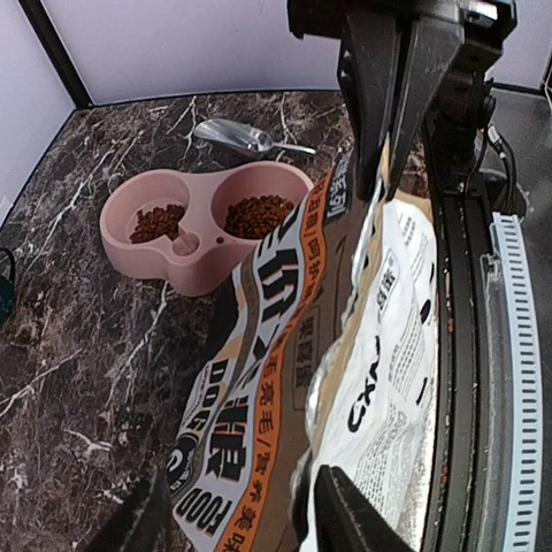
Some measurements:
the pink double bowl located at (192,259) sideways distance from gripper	0.052 metres left
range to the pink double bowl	0.447 metres
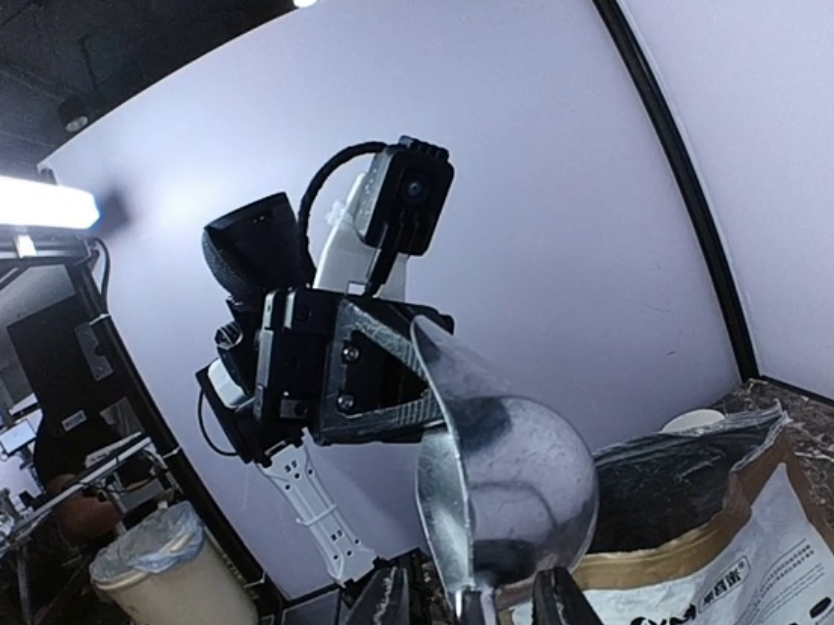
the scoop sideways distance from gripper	0.008 metres right
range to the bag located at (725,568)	0.246 metres
